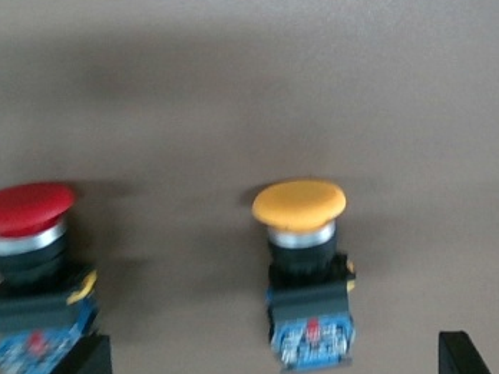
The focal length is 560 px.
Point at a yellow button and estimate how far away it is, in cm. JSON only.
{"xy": [300, 204], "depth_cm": 23.6}
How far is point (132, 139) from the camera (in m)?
0.240
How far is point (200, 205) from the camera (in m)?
0.251
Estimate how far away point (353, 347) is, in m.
0.276
